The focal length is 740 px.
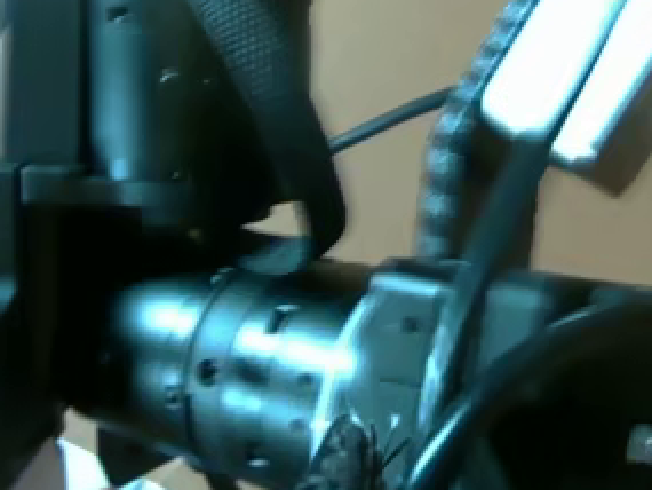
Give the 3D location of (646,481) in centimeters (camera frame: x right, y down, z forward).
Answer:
(5.5, 4.0, 12.3)

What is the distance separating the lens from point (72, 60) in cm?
17.3

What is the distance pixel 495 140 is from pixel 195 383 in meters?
0.085

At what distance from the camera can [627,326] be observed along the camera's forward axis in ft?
0.378

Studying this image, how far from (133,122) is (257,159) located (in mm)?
28

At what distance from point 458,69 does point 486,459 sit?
788 millimetres

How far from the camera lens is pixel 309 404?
0.510 feet

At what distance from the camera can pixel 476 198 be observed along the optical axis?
151 mm

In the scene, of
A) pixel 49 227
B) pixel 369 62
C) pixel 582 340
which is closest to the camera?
pixel 582 340

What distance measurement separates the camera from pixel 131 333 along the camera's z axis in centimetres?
18.6

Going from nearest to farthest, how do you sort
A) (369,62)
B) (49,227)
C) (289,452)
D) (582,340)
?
1. (582,340)
2. (289,452)
3. (49,227)
4. (369,62)

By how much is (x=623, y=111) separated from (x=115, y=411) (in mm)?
137

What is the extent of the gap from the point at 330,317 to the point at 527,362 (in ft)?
0.215

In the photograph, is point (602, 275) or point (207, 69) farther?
point (602, 275)

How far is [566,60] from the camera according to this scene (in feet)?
0.446

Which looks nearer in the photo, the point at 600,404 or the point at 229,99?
the point at 600,404

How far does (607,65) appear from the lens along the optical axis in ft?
0.434

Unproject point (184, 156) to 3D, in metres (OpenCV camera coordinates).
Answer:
(-0.031, -0.020, 0.170)

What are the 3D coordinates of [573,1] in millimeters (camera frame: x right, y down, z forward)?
(48, -47, 136)

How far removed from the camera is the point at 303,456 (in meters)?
0.157

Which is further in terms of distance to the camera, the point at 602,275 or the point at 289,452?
the point at 602,275

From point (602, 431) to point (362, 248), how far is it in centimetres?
70.4

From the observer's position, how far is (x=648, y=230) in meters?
0.860
